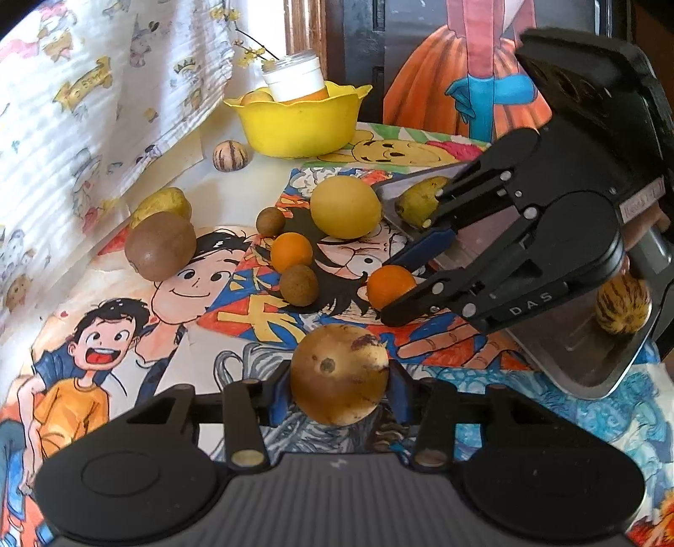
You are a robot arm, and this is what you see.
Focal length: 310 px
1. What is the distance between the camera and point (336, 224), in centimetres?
about 25.6 centimeters
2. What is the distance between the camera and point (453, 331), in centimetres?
about 20.2 centimeters
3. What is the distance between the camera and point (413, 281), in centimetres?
about 19.9 centimeters
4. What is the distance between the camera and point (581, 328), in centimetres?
about 19.3 centimeters
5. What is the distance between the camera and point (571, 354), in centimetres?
about 17.8 centimeters
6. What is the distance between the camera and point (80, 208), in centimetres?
about 18.2 centimeters
